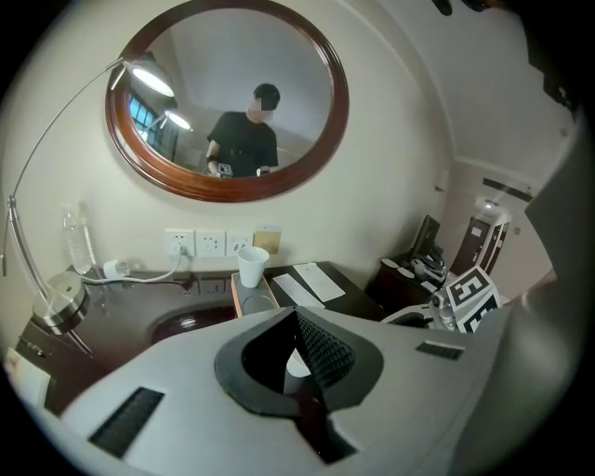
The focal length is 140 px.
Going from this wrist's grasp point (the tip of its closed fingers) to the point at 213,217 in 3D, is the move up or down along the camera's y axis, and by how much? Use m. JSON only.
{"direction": "up", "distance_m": 0.108}

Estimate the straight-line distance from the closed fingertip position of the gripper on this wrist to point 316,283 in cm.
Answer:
43.3

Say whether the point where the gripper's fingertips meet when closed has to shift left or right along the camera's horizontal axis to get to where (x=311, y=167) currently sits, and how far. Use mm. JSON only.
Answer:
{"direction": "right", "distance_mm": 54}

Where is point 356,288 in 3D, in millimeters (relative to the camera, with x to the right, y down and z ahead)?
(255, 220, 526)

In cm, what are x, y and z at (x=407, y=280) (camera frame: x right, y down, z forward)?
(83.7, 33.5, 84.2)

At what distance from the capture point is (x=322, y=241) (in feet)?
2.113

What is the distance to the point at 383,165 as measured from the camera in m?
0.661

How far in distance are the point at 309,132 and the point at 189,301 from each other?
0.633 metres

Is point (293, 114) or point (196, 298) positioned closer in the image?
point (196, 298)

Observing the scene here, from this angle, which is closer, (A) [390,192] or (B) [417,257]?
(A) [390,192]

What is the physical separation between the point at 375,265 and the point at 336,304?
2.744ft

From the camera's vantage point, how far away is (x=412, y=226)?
4.073ft

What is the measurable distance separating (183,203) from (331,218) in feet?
1.834

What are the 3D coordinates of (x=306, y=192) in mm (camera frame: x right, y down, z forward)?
(45, -158, 510)

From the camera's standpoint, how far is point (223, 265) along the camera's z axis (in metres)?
0.460

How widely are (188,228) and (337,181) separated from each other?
57.8 centimetres

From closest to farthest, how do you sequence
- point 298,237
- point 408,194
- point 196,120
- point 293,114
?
point 196,120, point 293,114, point 298,237, point 408,194

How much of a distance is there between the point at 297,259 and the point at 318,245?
121 mm

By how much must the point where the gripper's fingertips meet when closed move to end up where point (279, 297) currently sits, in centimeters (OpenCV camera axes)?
(-5.3, 14.0, 29.8)

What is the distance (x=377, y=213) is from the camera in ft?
2.600

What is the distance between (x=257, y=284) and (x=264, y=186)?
0.952ft

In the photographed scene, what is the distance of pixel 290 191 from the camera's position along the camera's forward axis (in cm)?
48.0

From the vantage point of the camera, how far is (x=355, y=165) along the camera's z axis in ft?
1.876

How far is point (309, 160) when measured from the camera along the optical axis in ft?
1.459

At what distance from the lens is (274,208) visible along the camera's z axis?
476 mm

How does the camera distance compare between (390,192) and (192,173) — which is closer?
(192,173)

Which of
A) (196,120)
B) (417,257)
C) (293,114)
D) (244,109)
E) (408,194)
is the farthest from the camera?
(417,257)
